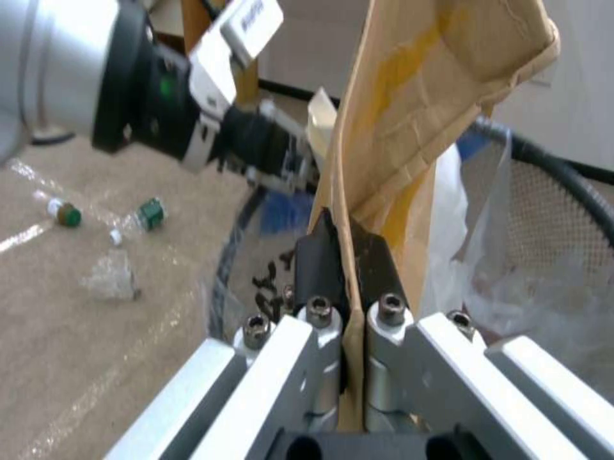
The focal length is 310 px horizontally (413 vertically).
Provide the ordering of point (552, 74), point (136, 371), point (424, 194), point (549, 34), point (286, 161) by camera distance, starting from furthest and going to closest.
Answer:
point (552, 74), point (136, 371), point (286, 161), point (424, 194), point (549, 34)

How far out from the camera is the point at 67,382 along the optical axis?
627mm

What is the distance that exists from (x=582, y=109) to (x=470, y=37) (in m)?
1.787

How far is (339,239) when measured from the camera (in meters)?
0.120

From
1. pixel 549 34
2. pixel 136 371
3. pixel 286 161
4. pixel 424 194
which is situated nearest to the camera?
pixel 549 34

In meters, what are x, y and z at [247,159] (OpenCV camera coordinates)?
(-0.044, -0.039, 0.230)

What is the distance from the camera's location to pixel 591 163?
146.6 cm

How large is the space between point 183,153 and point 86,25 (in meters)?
0.075

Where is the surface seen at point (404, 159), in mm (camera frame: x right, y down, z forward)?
(52, -28, 166)

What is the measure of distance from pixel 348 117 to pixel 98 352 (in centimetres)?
76.1

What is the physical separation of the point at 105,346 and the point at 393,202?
74.8 centimetres

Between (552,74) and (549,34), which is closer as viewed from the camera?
(549,34)

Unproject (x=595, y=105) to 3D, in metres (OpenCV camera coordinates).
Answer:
(1.302, -0.424, 1.407)

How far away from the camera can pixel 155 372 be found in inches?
25.90

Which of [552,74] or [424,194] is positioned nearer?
[424,194]

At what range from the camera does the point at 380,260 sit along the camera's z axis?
0.378 feet

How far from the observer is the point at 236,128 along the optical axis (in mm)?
226

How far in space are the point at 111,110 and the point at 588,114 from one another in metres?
1.906

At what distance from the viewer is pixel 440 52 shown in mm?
152

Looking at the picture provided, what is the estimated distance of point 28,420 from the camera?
58.0 centimetres

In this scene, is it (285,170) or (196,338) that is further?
(196,338)

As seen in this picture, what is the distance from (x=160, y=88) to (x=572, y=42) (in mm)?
1827

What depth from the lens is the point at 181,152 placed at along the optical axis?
0.718 feet
